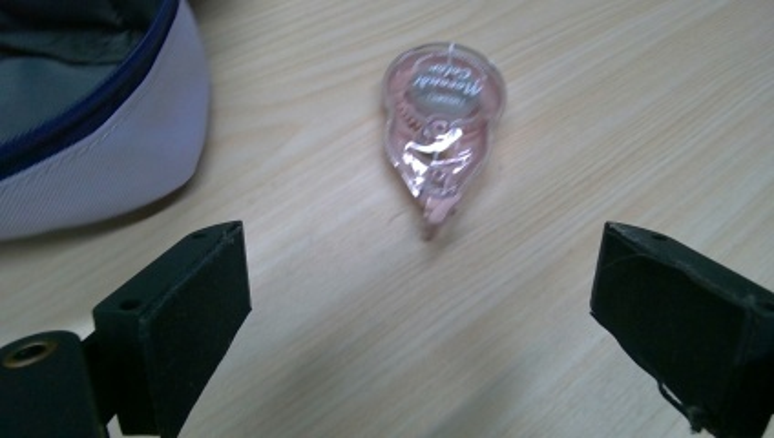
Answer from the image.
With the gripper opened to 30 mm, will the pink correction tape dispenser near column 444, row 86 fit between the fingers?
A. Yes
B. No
B.
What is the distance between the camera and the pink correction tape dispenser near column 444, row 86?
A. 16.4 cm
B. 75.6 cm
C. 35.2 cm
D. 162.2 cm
A.
